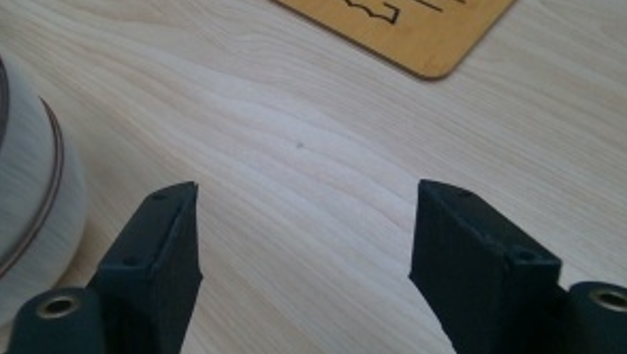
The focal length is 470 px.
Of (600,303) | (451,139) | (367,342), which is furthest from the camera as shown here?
(451,139)

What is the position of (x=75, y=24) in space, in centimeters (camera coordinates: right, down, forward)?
(-16.4, -10.5, 30.6)

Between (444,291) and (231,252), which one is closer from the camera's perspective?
(444,291)

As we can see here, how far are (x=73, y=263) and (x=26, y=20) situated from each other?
0.647 feet

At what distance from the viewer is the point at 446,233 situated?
0.089 metres

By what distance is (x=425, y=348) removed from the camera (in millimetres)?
201

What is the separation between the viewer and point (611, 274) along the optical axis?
218 millimetres

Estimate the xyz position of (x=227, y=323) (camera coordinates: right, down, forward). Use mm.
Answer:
(-39, 66, 205)

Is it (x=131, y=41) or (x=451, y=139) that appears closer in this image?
(x=451, y=139)

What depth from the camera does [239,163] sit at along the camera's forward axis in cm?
24.8

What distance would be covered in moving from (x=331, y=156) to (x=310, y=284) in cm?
7.1

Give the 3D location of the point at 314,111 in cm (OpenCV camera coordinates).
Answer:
(0.0, -3.7, 26.5)

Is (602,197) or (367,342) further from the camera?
(602,197)

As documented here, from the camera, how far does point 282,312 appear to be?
0.682ft

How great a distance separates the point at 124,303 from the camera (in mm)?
68

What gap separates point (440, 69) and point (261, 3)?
127mm

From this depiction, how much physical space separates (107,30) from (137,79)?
0.178 feet

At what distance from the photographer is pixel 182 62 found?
286 millimetres

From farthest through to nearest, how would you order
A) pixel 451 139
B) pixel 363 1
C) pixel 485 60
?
pixel 363 1, pixel 485 60, pixel 451 139

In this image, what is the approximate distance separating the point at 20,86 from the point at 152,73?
5.08 inches

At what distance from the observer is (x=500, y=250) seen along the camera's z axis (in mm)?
75

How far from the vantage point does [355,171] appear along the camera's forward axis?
0.245 m

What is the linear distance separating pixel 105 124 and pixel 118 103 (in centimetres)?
1.7
